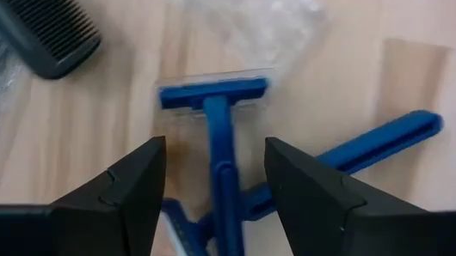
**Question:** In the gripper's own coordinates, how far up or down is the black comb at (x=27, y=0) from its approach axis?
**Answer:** Move 57mm up.

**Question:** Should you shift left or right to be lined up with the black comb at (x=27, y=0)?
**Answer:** That's left.

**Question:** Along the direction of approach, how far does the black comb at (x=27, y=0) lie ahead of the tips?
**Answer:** It's 6mm.

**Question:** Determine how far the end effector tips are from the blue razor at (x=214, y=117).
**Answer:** Around 17mm, I'd say.

